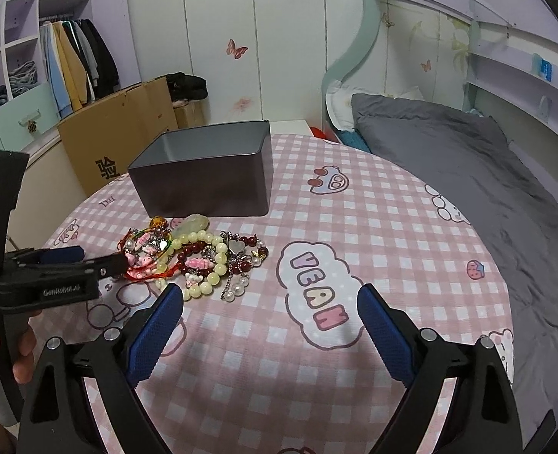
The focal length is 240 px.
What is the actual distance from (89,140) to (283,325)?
97.8cm

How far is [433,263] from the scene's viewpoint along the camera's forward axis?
0.579ft

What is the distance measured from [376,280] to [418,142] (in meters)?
0.898

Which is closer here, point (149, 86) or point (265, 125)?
point (265, 125)

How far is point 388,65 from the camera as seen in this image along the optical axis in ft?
3.569

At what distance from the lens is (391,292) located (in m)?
0.162

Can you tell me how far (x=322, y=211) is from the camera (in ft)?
0.767

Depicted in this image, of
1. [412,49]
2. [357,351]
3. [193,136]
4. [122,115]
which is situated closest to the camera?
[357,351]

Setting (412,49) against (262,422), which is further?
(412,49)

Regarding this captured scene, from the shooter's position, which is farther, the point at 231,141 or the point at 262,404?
the point at 231,141

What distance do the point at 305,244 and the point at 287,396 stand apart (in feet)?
0.410

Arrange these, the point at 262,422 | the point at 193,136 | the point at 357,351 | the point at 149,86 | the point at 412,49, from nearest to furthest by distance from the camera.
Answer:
the point at 262,422
the point at 357,351
the point at 193,136
the point at 149,86
the point at 412,49

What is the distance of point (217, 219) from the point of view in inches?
9.25

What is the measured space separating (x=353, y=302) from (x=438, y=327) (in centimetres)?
7.1

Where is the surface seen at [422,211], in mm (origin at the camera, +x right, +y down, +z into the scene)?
(160, -17, 228)

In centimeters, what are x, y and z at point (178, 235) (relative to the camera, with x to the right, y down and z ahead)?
(-9.4, 0.8, 20.7)

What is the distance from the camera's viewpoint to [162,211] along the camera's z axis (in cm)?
23.6

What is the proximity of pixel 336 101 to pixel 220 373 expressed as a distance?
1.359 metres

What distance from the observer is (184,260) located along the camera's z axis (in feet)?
0.637

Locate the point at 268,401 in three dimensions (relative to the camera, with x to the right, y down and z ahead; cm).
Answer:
(-0.5, 10.3, 11.2)

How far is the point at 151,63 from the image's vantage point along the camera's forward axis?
3.334 ft

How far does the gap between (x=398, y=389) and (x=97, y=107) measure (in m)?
0.995

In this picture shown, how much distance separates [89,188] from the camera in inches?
31.82
